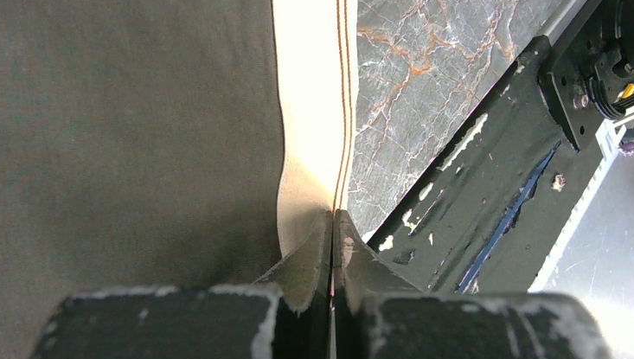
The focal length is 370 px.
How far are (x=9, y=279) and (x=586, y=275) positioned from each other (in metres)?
0.337

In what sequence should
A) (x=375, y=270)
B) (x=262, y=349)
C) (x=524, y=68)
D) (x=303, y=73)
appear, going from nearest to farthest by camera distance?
(x=262, y=349)
(x=375, y=270)
(x=303, y=73)
(x=524, y=68)

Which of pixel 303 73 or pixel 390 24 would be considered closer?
pixel 303 73

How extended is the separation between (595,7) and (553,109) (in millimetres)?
80

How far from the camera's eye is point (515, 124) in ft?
0.714

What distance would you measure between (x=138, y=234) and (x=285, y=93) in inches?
2.78

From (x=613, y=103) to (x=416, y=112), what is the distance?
7.30 inches

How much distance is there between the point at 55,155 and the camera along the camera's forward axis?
0.362ft

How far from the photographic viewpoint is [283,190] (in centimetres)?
14.5

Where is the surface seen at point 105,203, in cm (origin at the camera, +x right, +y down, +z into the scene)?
(-6.4, 0.7, 11.7)

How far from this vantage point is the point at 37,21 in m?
0.105

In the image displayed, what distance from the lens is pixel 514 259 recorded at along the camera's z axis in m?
0.222

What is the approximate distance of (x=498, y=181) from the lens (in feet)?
0.696

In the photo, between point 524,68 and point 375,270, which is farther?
point 524,68

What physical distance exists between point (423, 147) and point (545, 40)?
0.408 feet

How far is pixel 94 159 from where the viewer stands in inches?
4.52

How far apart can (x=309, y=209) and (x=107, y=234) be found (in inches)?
2.70

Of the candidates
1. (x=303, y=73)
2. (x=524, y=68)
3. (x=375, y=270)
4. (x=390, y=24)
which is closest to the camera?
(x=375, y=270)

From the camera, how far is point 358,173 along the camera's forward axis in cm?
16.5

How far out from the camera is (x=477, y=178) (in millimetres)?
203

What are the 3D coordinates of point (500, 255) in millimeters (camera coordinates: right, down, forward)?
(109, 45, 216)

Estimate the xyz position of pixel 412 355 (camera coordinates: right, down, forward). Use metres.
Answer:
(0.008, 0.014, 0.030)

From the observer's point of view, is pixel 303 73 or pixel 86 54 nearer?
pixel 86 54
